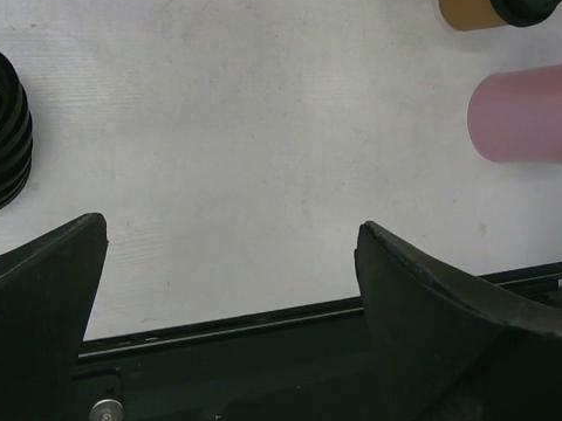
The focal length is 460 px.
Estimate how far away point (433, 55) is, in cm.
50.4
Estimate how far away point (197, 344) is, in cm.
43.7
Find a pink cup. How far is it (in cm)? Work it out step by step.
Position in the image: (553, 114)
Endpoints: (545, 68), (545, 161)
Size in pixels = 161 - 68 = 93 px
Real size ≈ 9.5 cm
Depth = focal length * real size / size in pixels = 460 * 9.5 / 93 = 47.0 cm
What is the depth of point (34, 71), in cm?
37.3
